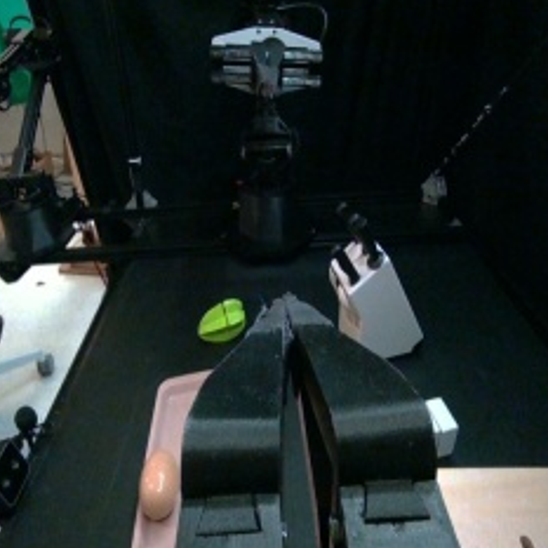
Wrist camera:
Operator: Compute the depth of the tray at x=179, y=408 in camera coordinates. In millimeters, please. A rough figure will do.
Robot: Approximately 494 millimetres.
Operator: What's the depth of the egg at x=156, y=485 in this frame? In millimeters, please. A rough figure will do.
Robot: The camera is 375 millimetres from the egg at x=156, y=485.
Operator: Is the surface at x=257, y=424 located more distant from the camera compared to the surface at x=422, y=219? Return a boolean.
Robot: false
